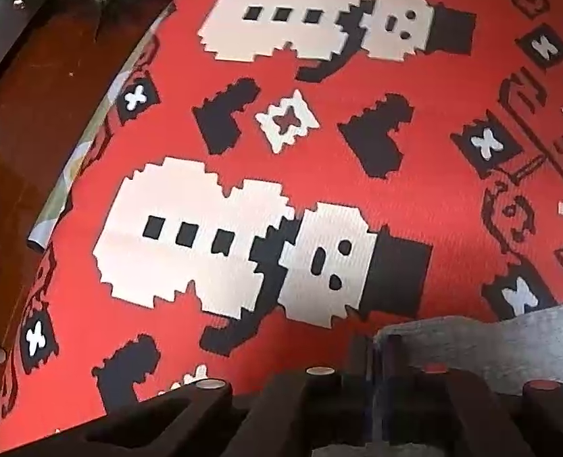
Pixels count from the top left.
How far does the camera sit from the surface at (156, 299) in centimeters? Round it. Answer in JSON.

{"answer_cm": 20}

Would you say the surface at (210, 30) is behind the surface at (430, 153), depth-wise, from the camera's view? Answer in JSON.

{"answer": true}

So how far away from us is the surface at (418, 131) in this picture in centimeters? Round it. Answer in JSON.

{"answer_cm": 21}

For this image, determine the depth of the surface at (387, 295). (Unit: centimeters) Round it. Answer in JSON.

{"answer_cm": 18}

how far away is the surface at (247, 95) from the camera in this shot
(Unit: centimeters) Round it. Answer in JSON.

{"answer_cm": 24}

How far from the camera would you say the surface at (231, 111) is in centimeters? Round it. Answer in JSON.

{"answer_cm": 23}

